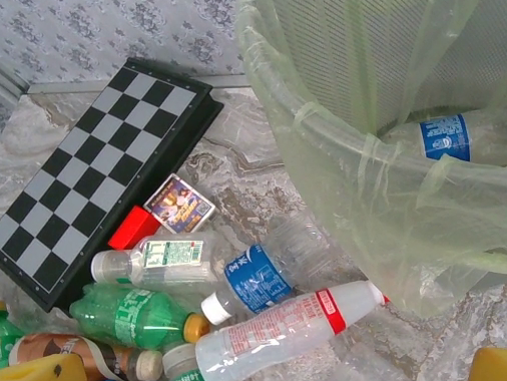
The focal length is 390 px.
Hey, the gripper's getting a bit close to the card at pixel (179, 205) — which way should it scoot sideways to back off?
=> right
Which side should the gripper move toward to increase its distance from the red block at pixel (133, 227)?
=> right
Would a 0.2 metres advance of the gripper push its fingertips past the spot where they're even with the red block at pixel (133, 227)?
=> no
